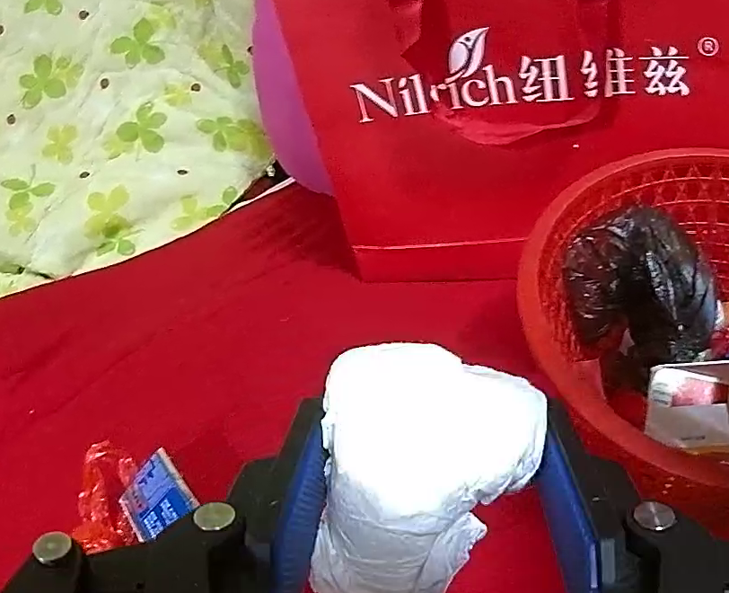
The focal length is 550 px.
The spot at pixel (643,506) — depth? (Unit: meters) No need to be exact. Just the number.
0.08
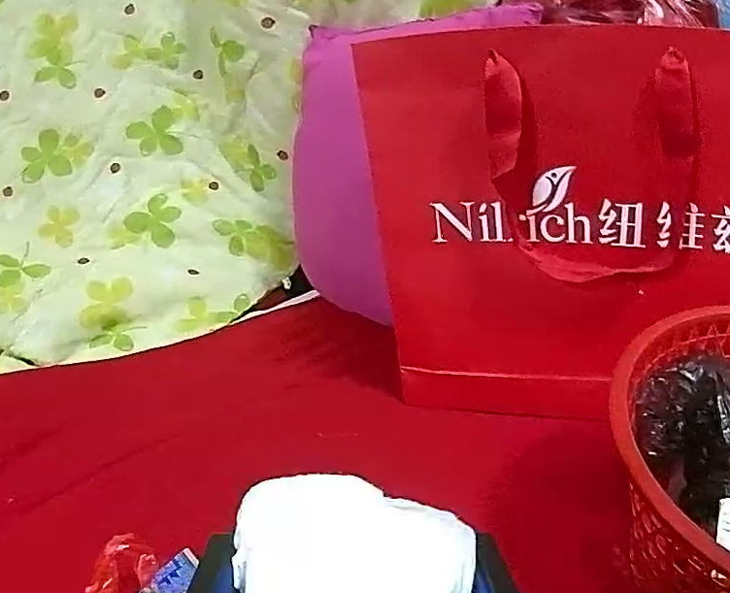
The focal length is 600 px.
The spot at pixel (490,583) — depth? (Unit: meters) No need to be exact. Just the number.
0.09
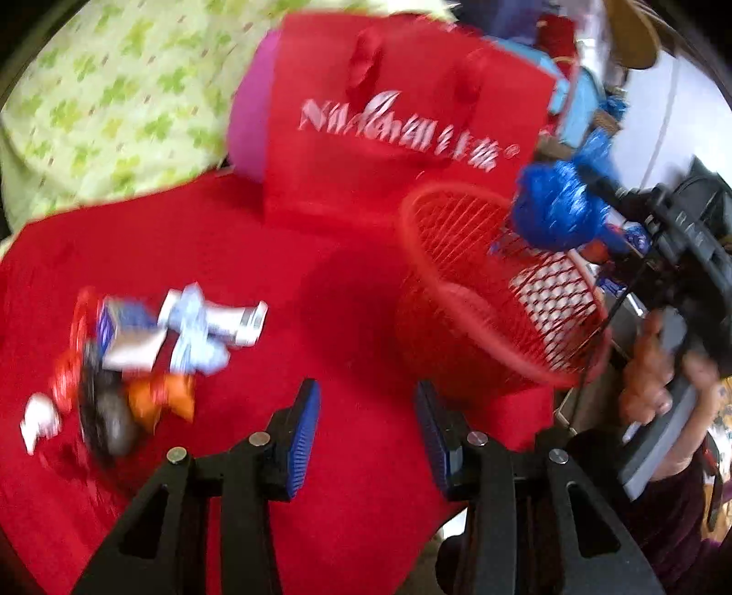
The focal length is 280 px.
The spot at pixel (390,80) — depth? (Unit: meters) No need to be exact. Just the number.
0.25
